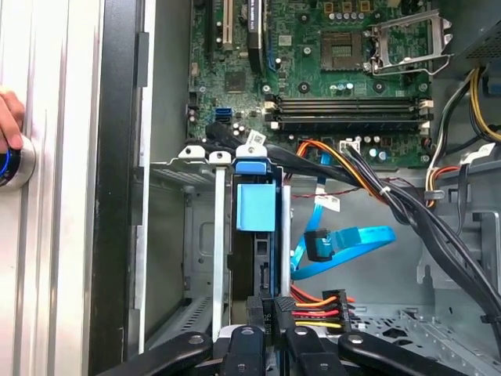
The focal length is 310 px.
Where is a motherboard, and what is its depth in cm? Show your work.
Pixel: (344, 70)
Opposite edges: (189, 84), (429, 84)
Size in the image = 429 − 189 = 240 px
Actual size ≈ 24.3 cm
Depth = focal length × actual size ÷ size in the image = 310 × 24.3 ÷ 240 = 31.4 cm
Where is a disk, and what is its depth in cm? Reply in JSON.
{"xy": [257, 236], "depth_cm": 17.7}
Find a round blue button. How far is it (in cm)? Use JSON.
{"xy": [12, 160], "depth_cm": 33.2}
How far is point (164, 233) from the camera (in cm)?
26.8
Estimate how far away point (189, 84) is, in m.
0.33
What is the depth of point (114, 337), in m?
0.16
